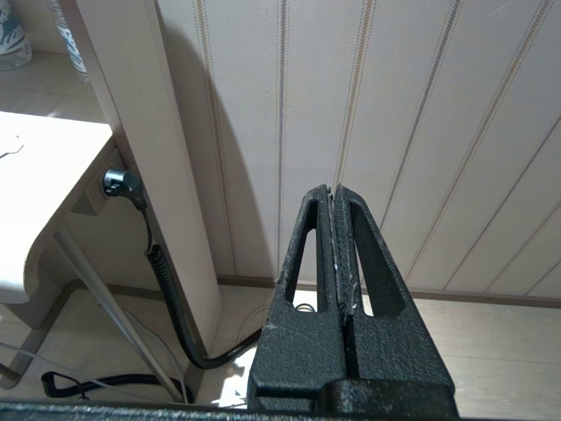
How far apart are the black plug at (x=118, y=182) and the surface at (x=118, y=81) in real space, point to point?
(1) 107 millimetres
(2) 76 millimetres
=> 1
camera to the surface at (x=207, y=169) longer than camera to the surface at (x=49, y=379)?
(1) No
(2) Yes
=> 1
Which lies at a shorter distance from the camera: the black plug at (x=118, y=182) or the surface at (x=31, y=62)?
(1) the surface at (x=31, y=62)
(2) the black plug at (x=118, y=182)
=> 2
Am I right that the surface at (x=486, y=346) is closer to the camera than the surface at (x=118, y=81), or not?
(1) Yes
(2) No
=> 2
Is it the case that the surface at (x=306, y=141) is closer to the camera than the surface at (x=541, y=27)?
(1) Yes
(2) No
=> 2
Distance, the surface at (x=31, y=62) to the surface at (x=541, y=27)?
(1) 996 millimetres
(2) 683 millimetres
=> 2
